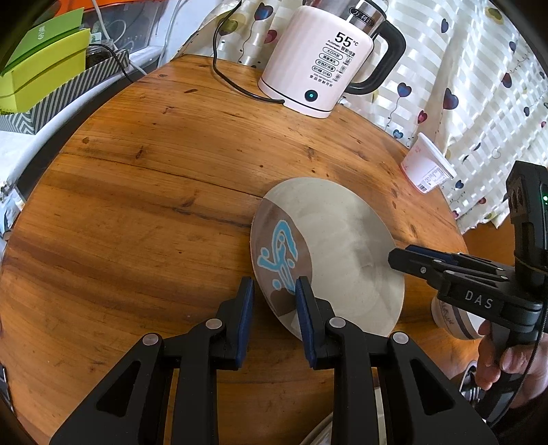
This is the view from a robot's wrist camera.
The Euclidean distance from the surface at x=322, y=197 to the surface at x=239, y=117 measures 0.145 m.
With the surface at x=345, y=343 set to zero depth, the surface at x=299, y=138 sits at 0.188 m.
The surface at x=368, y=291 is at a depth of 0.156 m.
